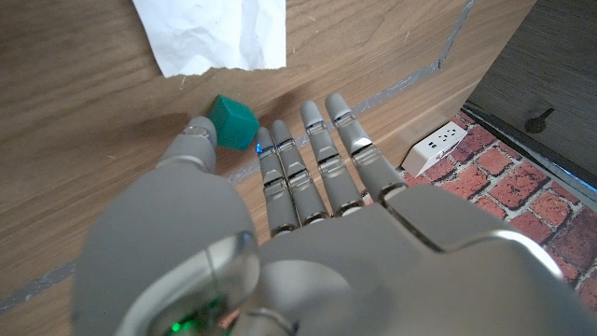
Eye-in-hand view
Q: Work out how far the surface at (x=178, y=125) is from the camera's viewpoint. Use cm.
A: 14.3
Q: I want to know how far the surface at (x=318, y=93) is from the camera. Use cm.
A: 19.8
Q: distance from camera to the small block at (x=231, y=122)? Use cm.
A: 13.4
